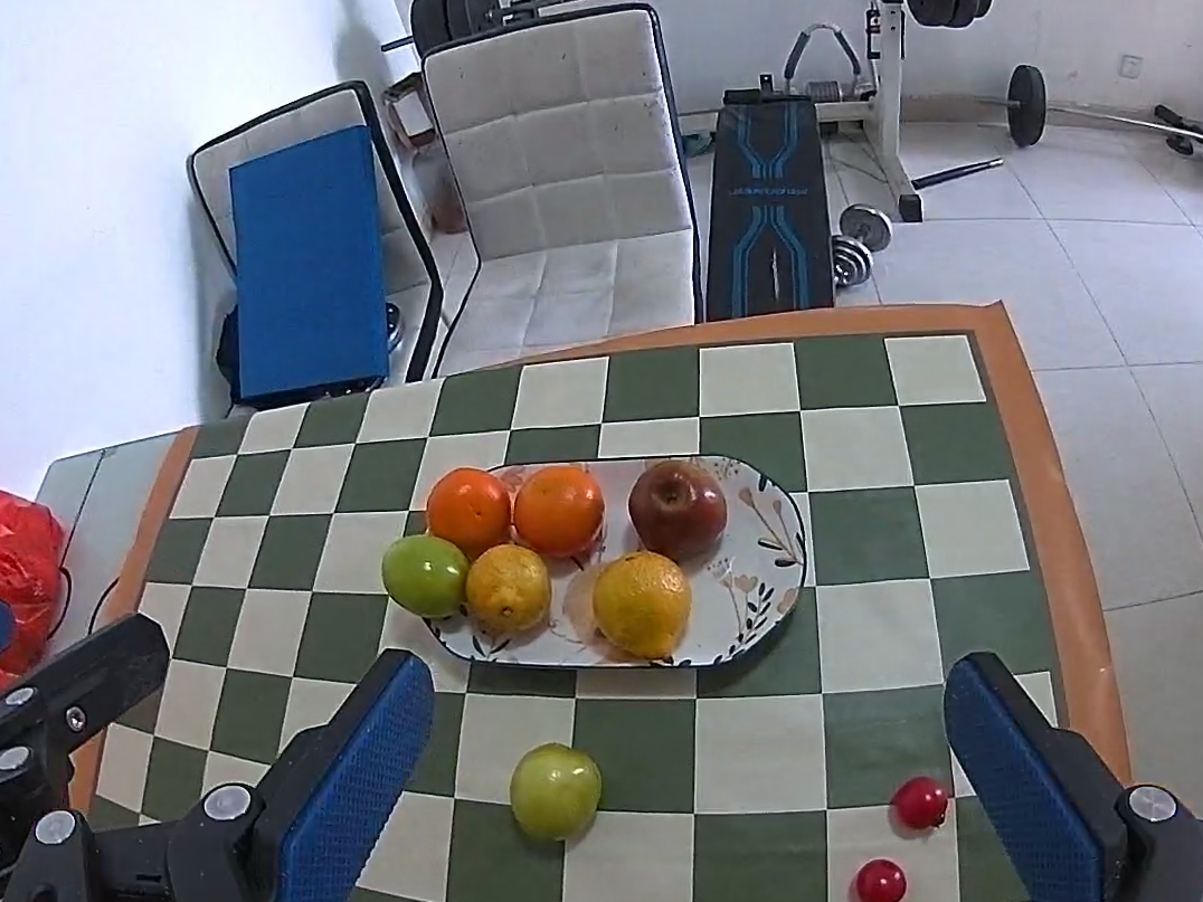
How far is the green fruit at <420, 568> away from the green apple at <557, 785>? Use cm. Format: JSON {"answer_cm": 17.0}
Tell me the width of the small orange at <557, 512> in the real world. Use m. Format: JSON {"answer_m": 0.064}
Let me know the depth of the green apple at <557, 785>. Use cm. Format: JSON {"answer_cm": 36.8}
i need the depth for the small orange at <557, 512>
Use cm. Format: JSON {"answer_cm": 46.5}
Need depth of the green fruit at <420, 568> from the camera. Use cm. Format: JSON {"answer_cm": 43.5}
